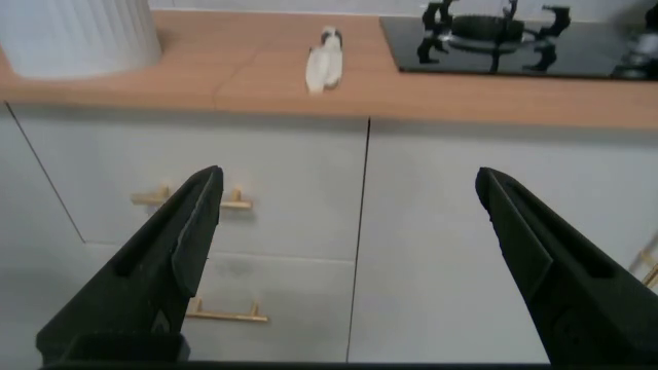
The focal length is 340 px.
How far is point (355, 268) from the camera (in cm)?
47.1
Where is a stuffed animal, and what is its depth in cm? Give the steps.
Location: (324, 63)
Edge pixels: (307, 60), (342, 60)
Span in pixels = 342 - 307 = 35 px
True span ≈ 4.0 cm
Distance = focal length * true span / span in pixels = 340 * 4.0 / 35 = 38.9 cm
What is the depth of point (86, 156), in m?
0.38
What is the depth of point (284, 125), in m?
0.33
